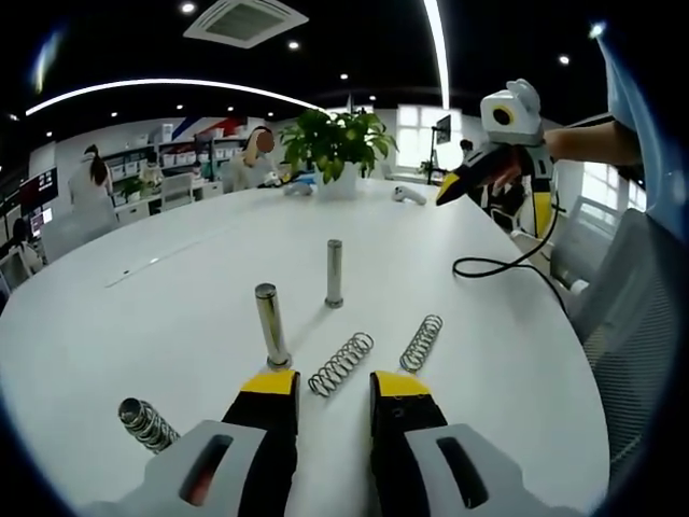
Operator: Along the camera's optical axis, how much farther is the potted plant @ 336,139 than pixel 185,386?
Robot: 50.8cm.
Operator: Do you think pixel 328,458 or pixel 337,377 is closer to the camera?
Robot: Pixel 328,458.
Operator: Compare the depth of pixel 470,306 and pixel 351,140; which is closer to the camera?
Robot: Pixel 470,306.
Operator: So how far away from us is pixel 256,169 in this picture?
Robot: 144.0cm.
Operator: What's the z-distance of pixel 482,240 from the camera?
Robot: 38.7cm.
